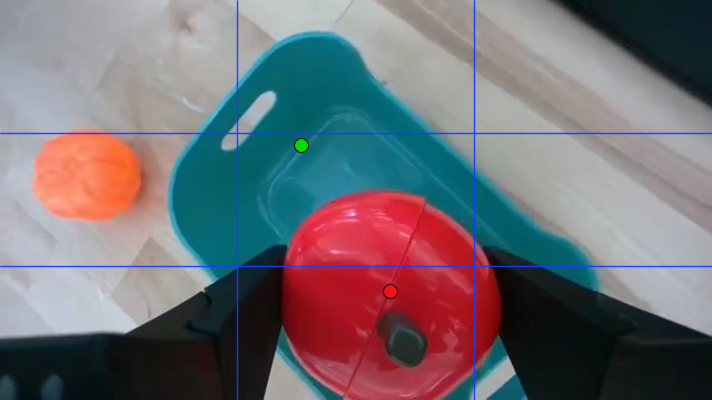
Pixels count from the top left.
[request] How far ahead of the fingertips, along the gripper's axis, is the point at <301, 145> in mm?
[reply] 90 mm
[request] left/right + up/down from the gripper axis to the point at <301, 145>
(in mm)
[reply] left 41 mm and up 20 mm
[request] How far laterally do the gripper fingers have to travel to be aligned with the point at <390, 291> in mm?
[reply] left 4 mm
